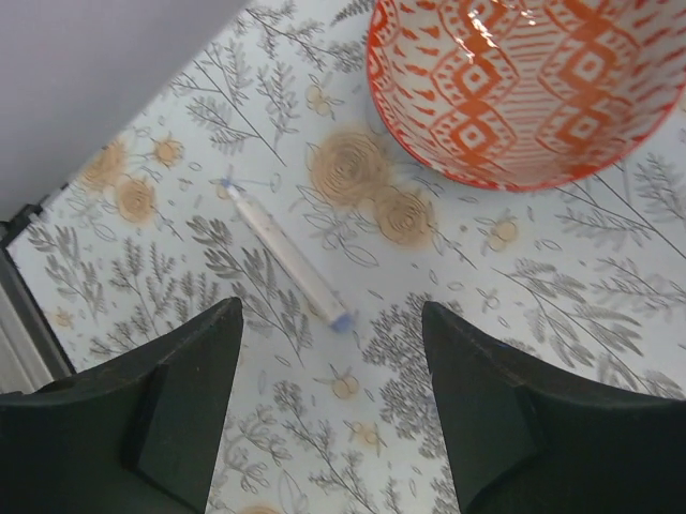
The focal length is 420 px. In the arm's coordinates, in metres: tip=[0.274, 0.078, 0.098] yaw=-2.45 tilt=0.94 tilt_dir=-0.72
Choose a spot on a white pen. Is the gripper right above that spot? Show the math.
White pen: at (292, 259)
Going straight down, the gripper lands at: (363, 300)
Gap right in the picture ≈ -0.040 m
Gap up in the picture ≈ 0.023 m
Picture right, in the arm's axes = (cos(yaw), sin(yaw)) = (cos(-2.45), sin(-2.45)) = (-0.770, -0.638)
Picture up, in the arm's axes = (-sin(yaw), cos(yaw)) = (0.638, -0.770)
Move = gap right × picture right + gap up × picture up = -0.040 × (-0.770, -0.638) + 0.023 × (0.638, -0.770) = (0.045, 0.008) m
Goal = tip + move = (0.274, 0.078) + (0.045, 0.008) = (0.319, 0.086) m
Distance to move = √(0.045² + 0.008²) = 0.046 m
Lined up (within 0.02 m)? 0.046 ≥ 0.02, so no
